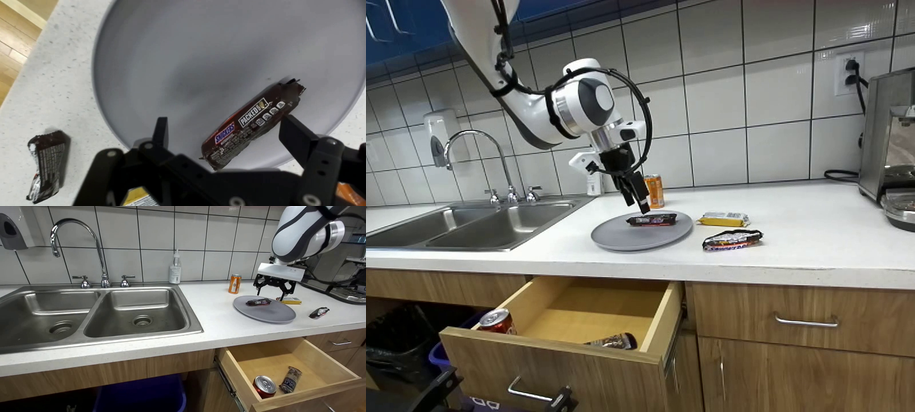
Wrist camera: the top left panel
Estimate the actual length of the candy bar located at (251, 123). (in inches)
About 5.1 in.
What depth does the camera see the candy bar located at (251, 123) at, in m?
About 0.216 m.
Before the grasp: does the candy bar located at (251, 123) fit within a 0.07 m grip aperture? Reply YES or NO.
YES.
